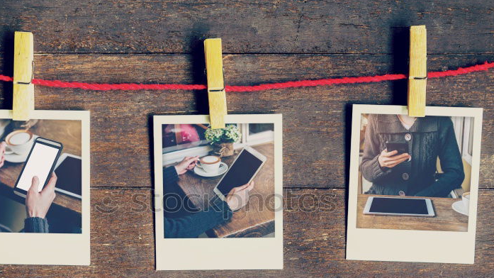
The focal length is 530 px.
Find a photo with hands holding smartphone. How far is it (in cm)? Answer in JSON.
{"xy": [413, 184], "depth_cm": 37.4}
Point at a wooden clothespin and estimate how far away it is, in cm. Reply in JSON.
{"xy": [215, 83], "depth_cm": 36.0}
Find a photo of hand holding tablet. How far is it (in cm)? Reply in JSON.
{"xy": [217, 192], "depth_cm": 37.5}
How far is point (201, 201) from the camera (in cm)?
37.5
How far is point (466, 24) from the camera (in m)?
0.373
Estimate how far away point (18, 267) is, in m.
0.378
